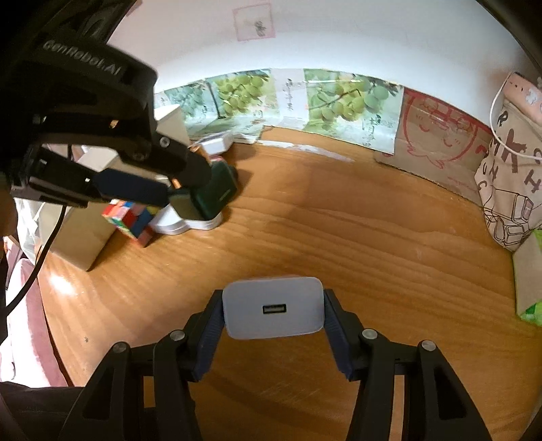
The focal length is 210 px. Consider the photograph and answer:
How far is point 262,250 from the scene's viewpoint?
21.2 centimetres

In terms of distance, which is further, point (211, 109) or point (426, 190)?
point (211, 109)

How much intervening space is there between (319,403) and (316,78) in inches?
14.88

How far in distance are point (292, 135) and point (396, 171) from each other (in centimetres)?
18.1

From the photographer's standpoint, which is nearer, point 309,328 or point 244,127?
point 309,328

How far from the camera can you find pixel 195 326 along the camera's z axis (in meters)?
0.080

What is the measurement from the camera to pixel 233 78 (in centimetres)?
32.1

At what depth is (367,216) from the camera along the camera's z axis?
21.9 cm

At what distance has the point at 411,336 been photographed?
140 mm

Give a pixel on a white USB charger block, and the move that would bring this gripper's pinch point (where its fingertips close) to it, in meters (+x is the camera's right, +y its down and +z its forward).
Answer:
[272, 307], offset (-0.001, 0.000, -0.030)

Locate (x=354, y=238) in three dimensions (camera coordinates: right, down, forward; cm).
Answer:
(8.4, 0.6, 20.6)

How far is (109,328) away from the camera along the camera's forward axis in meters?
0.172

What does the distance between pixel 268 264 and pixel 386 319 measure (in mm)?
124

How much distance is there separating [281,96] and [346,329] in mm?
355

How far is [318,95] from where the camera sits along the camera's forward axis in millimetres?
264

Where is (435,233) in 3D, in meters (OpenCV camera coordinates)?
(0.195, 0.001, 0.197)

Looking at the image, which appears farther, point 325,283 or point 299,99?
point 299,99

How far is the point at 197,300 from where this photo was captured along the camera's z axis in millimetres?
186
